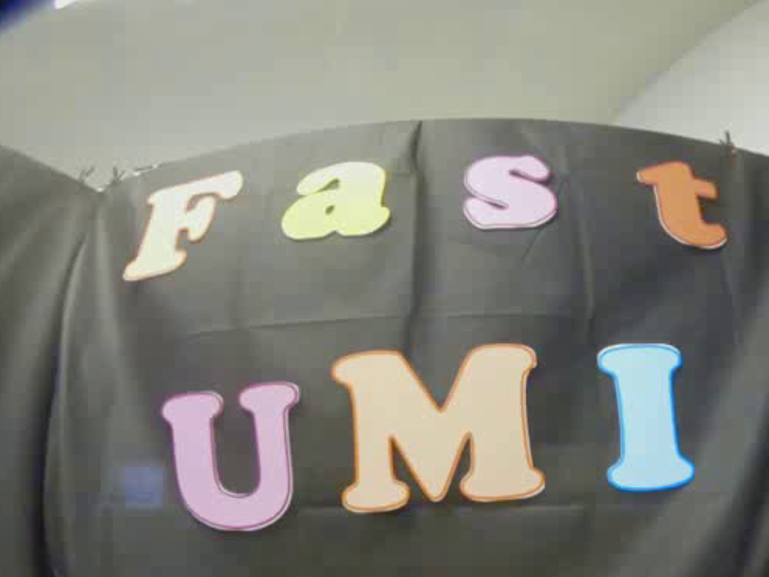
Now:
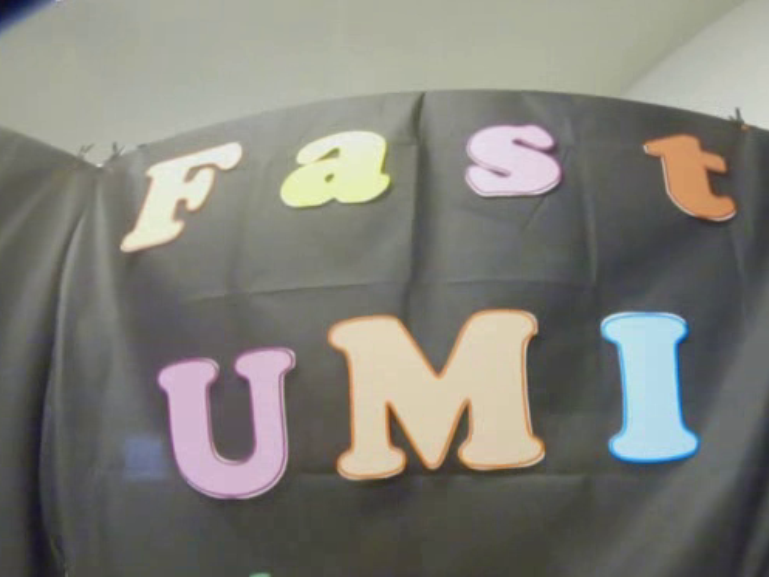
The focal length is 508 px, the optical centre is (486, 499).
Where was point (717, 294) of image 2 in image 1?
[709, 322]
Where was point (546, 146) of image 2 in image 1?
[542, 176]
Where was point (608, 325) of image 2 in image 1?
[605, 357]
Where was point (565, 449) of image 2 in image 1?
[564, 480]
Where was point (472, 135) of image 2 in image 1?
[469, 166]
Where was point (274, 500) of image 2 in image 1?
[279, 532]
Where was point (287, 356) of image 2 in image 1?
[291, 390]
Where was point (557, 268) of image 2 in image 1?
[554, 300]
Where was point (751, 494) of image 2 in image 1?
[746, 518]
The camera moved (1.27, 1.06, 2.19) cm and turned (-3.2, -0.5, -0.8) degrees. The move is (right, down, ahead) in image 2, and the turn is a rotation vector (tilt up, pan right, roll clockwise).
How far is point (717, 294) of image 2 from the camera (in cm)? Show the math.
In image 1: (709, 322)
Lens distortion: too large to triangulate
Estimated depth ~ 85.5 cm
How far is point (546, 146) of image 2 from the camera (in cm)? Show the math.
In image 1: (542, 176)
Lens distortion: too large to triangulate
Estimated depth ~ 81.0 cm
